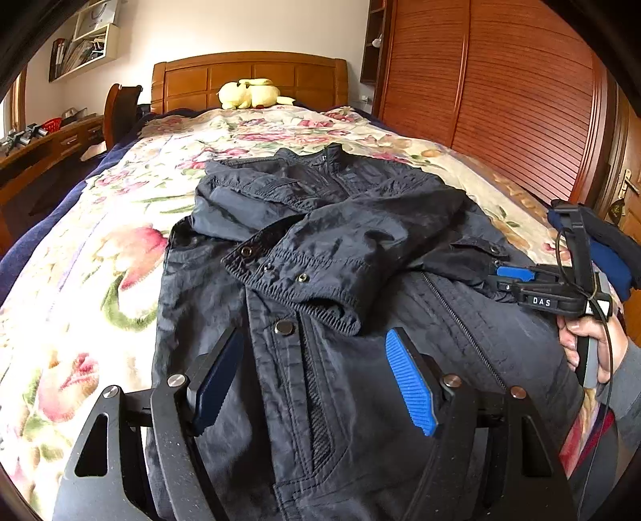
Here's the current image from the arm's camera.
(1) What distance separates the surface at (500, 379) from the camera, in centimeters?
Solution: 14.7 cm
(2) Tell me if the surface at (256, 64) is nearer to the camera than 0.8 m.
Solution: no
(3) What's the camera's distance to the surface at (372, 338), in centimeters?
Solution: 18.2 cm
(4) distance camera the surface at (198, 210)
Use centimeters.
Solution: 29.4 cm
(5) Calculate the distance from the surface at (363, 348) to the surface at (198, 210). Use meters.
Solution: 0.262 m
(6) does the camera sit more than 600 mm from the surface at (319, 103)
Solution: yes
